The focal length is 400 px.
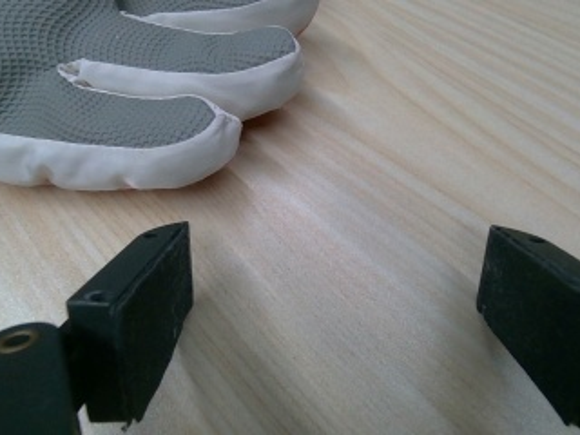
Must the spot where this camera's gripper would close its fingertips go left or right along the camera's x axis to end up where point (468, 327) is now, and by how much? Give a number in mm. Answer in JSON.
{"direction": "right", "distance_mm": 36}

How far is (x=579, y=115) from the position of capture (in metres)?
0.137

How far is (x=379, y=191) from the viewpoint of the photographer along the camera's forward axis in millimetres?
123

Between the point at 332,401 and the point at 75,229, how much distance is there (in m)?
0.087

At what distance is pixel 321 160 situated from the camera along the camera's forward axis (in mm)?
129

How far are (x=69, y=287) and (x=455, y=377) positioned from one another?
0.340 feet

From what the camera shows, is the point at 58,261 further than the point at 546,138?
No

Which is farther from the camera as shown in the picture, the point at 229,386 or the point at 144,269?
the point at 229,386

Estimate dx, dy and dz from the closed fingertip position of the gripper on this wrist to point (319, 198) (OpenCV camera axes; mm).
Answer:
(-2, -12, 9)

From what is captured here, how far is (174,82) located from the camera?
0.371ft

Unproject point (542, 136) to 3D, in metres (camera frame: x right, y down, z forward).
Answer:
(0.087, -0.028, 0.133)

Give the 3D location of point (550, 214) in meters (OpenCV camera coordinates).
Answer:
(0.079, -0.001, 0.118)

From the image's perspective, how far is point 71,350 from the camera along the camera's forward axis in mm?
61

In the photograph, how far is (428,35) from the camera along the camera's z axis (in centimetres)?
15.9

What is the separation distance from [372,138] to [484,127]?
0.040m

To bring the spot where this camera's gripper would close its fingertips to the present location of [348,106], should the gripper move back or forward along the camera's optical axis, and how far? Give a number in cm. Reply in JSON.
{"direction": "forward", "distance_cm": 2.8}

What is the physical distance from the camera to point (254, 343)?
0.101 meters

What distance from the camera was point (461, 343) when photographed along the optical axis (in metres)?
0.100

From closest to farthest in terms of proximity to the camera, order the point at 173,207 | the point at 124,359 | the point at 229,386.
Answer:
the point at 124,359 → the point at 229,386 → the point at 173,207

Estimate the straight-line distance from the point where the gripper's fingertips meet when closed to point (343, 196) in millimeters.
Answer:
17

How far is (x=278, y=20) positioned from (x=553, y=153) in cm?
10.2

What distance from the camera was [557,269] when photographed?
6.6cm

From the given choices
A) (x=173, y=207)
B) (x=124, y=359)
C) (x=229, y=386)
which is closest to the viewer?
(x=124, y=359)

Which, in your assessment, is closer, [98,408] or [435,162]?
[98,408]

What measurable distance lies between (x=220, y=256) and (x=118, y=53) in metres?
0.067

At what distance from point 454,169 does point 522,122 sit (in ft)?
0.115

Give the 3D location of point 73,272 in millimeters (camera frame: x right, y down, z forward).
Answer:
(-60, 15, 110)
